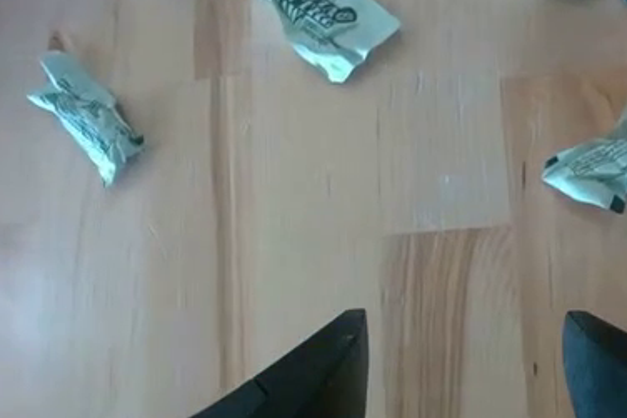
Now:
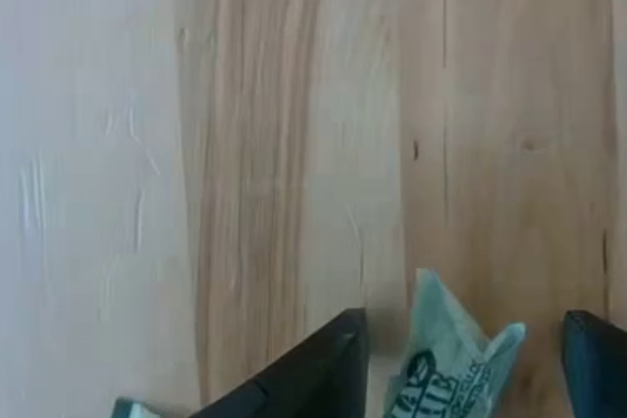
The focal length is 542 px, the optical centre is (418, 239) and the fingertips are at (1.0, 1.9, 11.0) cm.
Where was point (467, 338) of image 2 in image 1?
out of view
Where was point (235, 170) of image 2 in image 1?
[417, 378]
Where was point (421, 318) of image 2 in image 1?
out of view
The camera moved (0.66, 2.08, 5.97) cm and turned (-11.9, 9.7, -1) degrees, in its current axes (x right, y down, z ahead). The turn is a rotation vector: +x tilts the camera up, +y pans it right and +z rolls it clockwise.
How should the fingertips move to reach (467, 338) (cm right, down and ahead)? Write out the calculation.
In image 1: out of view, so can't triangulate
Estimated depth: about 10.1 cm
Right of the camera = (x - centre x) * depth / focal length = (467 - 418) * 10.1 / 542 = 0.9 cm
Down from the camera = (y - centre y) * depth / focal length = (338 - 239) * 10.1 / 542 = 1.8 cm
From the fingertips = (right, down, depth) - fingertips = (0.9, 1.8, 10.1) - (1.0, 1.9, 11.0) = (-0.1, -0.1, -0.9) cm
Between the fingers? yes
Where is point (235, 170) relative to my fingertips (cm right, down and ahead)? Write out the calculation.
In image 1: (417, 378)
Lens distortion: small
Without the rotation = (417, 378) rotated by (11.9, -9.7, 1) degrees = (324, 263)
Parallax in y = 263 - 170 = 93 px
Pixels from centre = 263 - 239 = 24 px
Depth = (focal length * move down - pixels from centre * move ahead) / parallax = (542 * 2.08 - 24 * 5.97) / 93 = (1127.36 - 143.28) / 93 = 984.08 / 93 = 10.6 cm
Right of the camera = (x - centre x) * depth / focal length = (235 - 418) * 10.6 / 542 = -3.6 cm
Down from the camera = (y - centre y) * depth / focal length = (170 - 239) * 10.6 / 542 = -1.3 cm
From the fingertips = (right, down, depth) - fingertips = (-3.6, -1.3, 10.6) - (1.0, 1.9, 11.0) = (-4.6, -3.2, -0.4) cm
Between the fingers? no
